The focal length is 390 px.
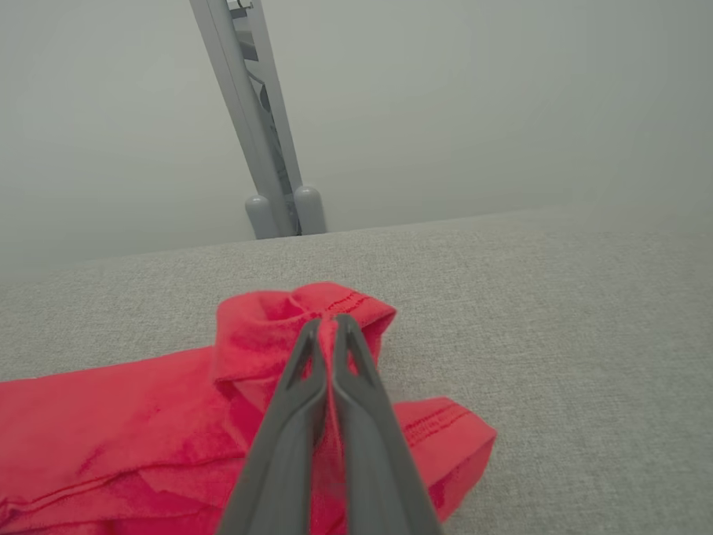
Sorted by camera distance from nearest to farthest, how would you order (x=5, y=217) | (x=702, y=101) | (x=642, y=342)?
(x=642, y=342), (x=702, y=101), (x=5, y=217)

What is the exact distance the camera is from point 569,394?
0.615 feet

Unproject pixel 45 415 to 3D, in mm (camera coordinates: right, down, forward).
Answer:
(-158, 75, 176)

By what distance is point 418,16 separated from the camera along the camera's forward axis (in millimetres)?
419

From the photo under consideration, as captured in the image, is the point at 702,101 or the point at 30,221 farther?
the point at 30,221

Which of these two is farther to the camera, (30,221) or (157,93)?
(30,221)

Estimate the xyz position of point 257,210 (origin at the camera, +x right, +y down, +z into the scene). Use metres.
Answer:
(-0.146, -0.084, 0.557)

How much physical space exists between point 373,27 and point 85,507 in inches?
18.48

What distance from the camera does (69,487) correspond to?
14.6cm

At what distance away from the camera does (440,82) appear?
462 mm

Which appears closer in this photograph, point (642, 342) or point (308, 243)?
point (642, 342)

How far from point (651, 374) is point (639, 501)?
0.212 ft

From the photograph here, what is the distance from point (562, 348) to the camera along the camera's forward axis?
0.207m

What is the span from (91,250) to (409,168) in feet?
1.697

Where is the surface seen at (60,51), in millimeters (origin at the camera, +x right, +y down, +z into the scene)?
(-332, -244, 414)

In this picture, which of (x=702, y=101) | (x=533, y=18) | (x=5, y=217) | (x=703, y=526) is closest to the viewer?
(x=703, y=526)

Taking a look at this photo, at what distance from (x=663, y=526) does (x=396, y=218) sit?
0.477 meters

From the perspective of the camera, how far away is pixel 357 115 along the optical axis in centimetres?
48.4

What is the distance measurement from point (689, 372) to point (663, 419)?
0.109ft

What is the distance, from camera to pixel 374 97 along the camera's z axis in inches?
18.52

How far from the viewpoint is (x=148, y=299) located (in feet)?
0.890

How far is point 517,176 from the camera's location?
54.1 cm

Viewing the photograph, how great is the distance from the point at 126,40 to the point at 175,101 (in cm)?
7.5
